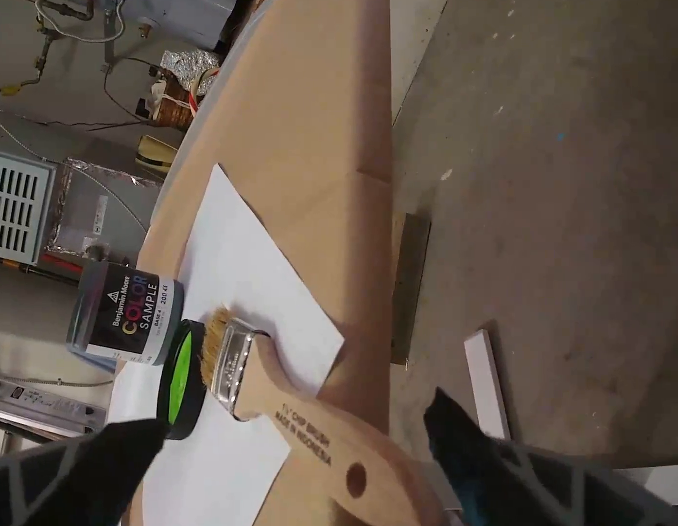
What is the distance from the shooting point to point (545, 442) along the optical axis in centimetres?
87.0

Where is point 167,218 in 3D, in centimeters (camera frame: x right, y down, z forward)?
(-20.0, -5.6, 54.4)

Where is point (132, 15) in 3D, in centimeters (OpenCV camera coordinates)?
(-71.3, -88.6, 158.2)

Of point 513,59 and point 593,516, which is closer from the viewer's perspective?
point 593,516

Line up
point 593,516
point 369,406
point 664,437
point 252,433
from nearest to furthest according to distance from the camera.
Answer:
point 593,516 → point 369,406 → point 252,433 → point 664,437

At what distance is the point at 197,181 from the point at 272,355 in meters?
0.306

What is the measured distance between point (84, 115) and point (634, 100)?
6.659ft

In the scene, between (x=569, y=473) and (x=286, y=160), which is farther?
(x=286, y=160)

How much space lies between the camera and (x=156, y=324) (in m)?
0.338

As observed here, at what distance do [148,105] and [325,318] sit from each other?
1945 mm

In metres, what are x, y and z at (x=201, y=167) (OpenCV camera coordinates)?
(-0.124, -0.090, 0.428)

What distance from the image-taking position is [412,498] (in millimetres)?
90

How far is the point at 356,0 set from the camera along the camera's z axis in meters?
0.211

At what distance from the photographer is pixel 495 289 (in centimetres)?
109.4

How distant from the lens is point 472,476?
9.4cm

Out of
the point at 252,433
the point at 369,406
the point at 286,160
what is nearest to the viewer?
the point at 369,406

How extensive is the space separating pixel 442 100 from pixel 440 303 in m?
0.648

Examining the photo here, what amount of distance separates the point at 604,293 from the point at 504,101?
0.605 m

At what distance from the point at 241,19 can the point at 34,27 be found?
0.917m

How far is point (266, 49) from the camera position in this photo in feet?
1.072

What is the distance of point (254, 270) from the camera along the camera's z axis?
0.224 meters

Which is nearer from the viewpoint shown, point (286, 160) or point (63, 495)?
point (63, 495)

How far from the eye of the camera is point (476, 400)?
3.352 feet
